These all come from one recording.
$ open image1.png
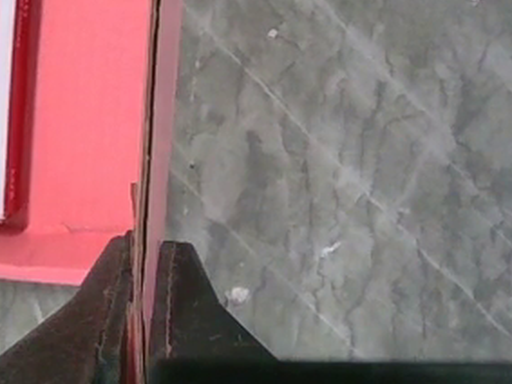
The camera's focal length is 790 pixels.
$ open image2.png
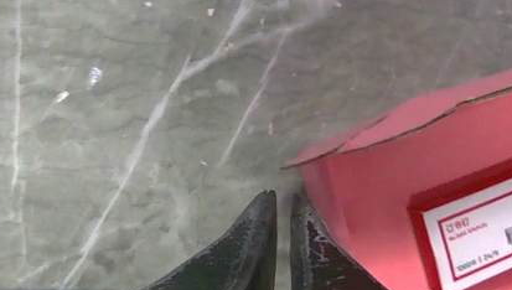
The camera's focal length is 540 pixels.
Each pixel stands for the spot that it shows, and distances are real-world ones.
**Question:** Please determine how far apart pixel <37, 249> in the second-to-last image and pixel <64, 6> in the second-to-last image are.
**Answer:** around 6.6 centimeters

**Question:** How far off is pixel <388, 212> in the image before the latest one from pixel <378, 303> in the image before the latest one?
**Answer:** around 2.7 centimeters

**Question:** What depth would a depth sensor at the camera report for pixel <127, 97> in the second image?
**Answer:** around 20.2 centimeters

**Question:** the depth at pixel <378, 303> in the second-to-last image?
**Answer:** around 23.4 centimeters

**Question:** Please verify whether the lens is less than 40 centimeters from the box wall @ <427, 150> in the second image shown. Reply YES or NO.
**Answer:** YES

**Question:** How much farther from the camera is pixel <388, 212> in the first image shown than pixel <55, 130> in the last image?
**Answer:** 3.5 centimeters

